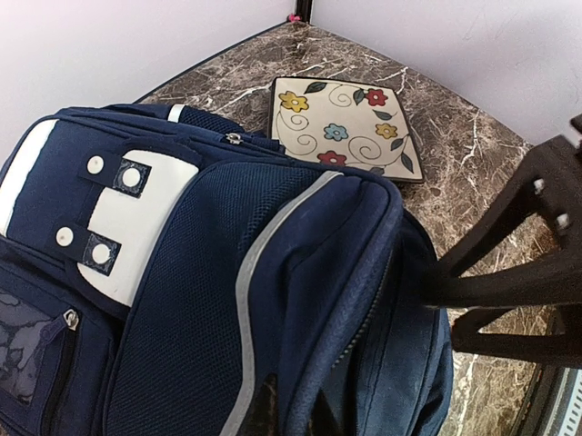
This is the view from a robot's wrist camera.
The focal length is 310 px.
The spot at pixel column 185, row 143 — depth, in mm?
The camera is 238 millimeters from the spot at pixel column 185, row 143.
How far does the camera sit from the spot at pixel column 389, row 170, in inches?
The camera is 15.5 inches from the spot at pixel column 389, row 170.
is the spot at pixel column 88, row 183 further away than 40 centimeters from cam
No.
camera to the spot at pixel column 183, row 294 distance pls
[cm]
That's 17.4 centimeters.
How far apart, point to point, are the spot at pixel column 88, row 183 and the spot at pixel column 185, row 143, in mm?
Just about 90 millimeters.
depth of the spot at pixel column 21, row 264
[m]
0.190 meters or so.
